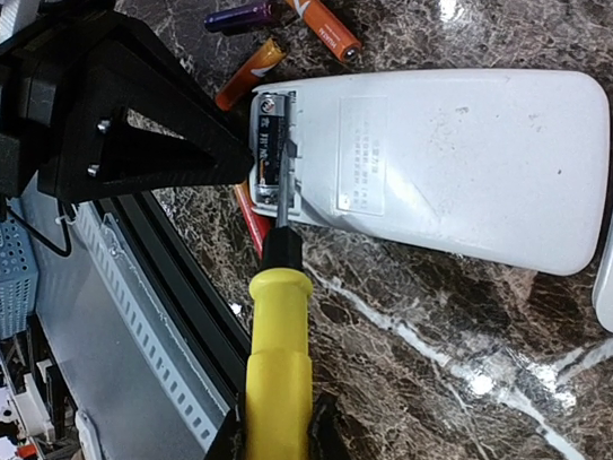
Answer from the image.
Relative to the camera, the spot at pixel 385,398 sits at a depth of 6.0 inches.
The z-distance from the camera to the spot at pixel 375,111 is 4.6 inches.
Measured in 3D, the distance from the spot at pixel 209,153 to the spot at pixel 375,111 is 2.9 inches.
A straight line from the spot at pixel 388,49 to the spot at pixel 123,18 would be 4.1 inches long.
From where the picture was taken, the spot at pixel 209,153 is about 6.1 inches away.
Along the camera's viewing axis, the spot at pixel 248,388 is 3.5 inches out.
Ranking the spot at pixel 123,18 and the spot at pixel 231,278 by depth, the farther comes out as the spot at pixel 231,278.
